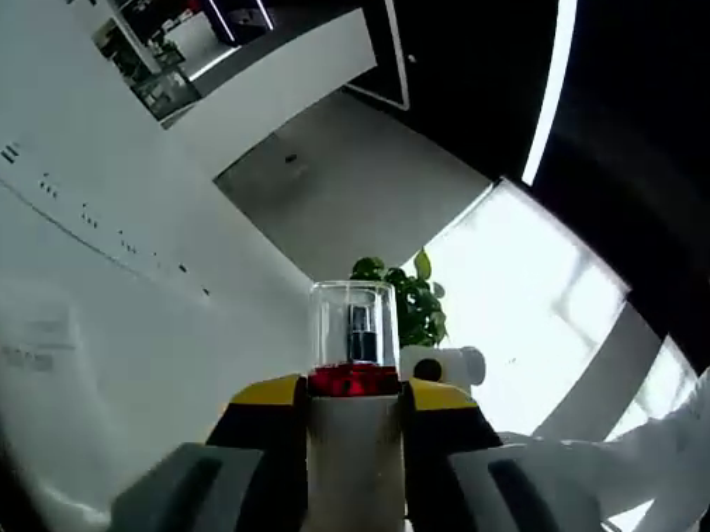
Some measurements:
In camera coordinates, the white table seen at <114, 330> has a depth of 13 cm.
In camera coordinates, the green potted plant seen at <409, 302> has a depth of 79 cm.
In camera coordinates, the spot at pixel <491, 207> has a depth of 252 cm.
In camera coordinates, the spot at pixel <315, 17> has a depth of 215 cm.
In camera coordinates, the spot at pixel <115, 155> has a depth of 25 cm.
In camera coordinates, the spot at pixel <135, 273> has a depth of 18 cm.
